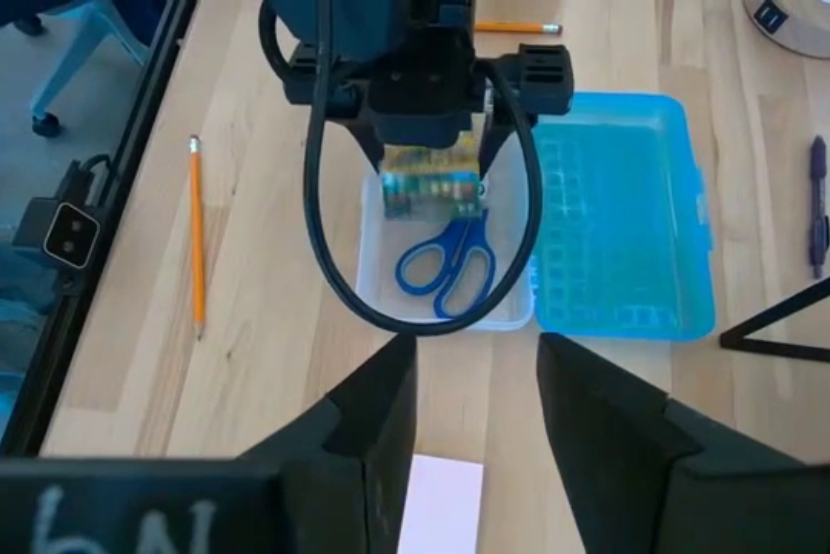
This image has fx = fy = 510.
Which way would a fan aimed from the blue-handled scissors @ (449,265) at the blue lid @ (618,216) push the air, left or right as seen by the camera?
Options: right | left
right
To find the blue lid @ (618,216) in a copy of this photo rotated 180 degrees, should you look on the right or left?
Options: right | left
left
